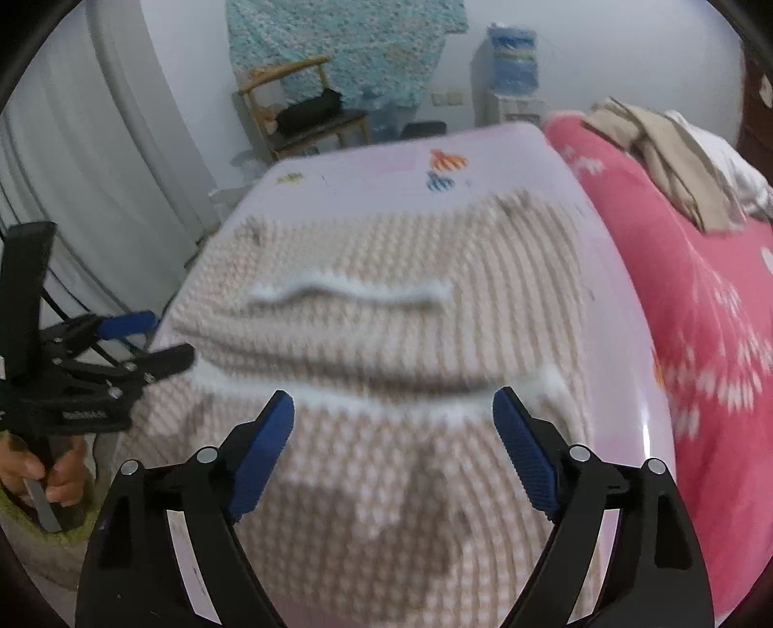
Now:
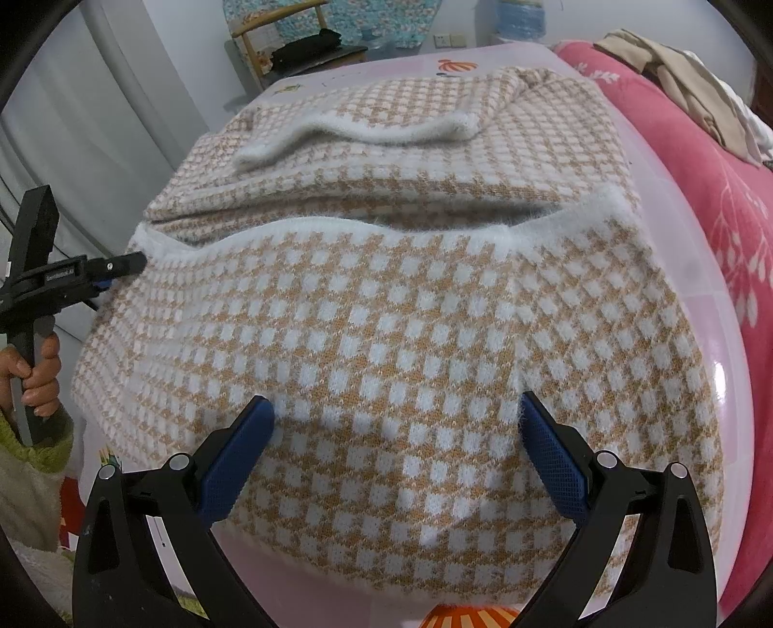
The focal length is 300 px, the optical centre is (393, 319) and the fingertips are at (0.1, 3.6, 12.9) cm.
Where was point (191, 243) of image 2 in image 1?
[217, 366]
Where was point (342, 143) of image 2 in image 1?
[338, 301]
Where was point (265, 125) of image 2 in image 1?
[271, 253]
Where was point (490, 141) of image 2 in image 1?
[460, 304]
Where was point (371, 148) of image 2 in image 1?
[362, 308]
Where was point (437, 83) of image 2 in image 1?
[422, 222]
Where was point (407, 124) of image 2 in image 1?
[394, 280]
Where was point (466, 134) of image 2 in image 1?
[440, 305]
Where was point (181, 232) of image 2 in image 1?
[206, 353]
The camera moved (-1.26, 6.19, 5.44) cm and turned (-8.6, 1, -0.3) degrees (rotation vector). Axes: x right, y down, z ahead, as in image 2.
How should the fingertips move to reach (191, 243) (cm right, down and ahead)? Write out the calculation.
Match in image 1: (217, 366)
Lens distortion: too large to triangulate
Depth ≈ 16.9 cm
Right of the camera ≈ -14.1 cm
Down from the camera ≈ -5.3 cm
From the fingertips = (right, down, depth) - fingertips = (-14.1, -5.3, 16.9) - (0.1, 3.6, 12.9) = (-14.2, -8.9, 4.0) cm
Between the fingers? no
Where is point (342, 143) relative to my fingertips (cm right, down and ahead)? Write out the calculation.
Match in image 1: (338, 301)
Lens distortion: too large to triangulate
Depth ≈ 15.4 cm
Right of the camera ≈ -3.1 cm
Down from the camera ≈ -10.5 cm
From the fingertips = (right, down, depth) - fingertips = (-3.1, -10.5, 15.4) - (0.1, 3.6, 12.9) = (-3.2, -14.1, 2.5) cm
Between the fingers? no
